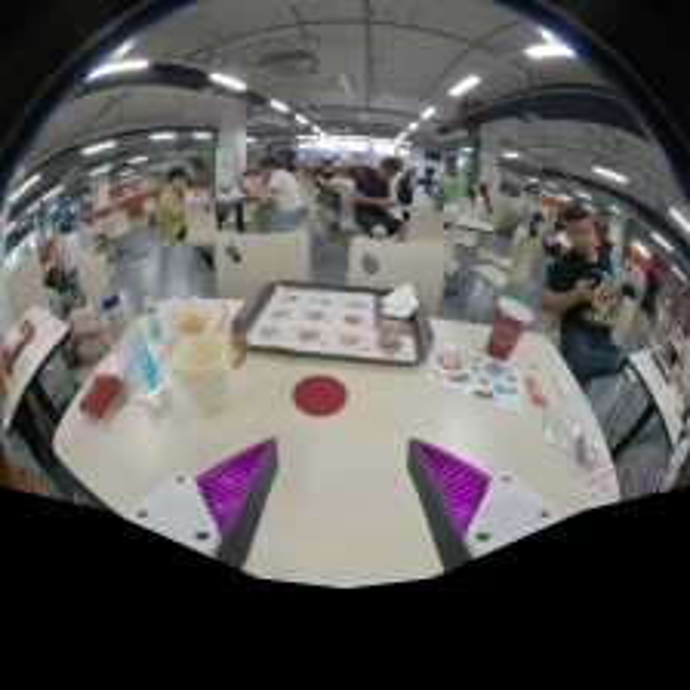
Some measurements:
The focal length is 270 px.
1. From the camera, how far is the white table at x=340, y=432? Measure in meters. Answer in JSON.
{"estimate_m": 0.386}
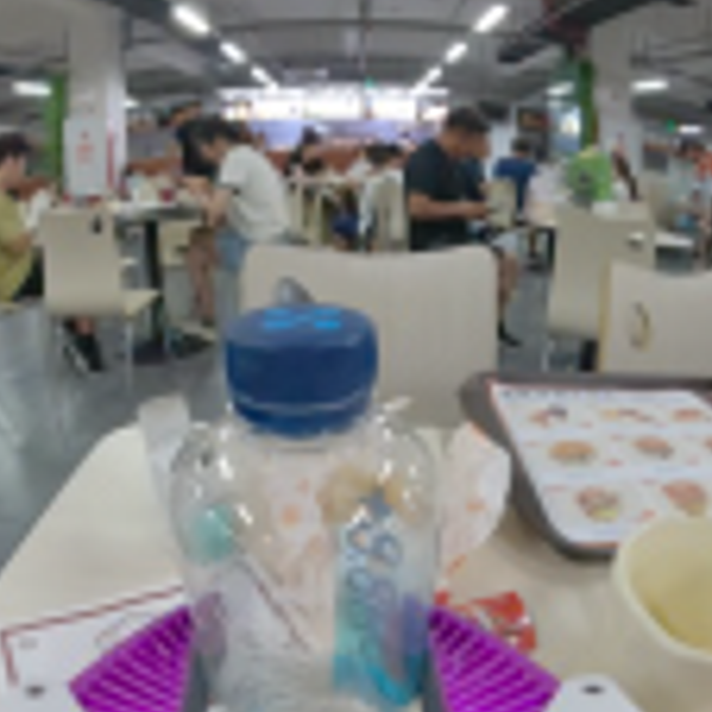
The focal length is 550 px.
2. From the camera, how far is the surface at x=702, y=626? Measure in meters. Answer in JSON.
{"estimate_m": 0.196}
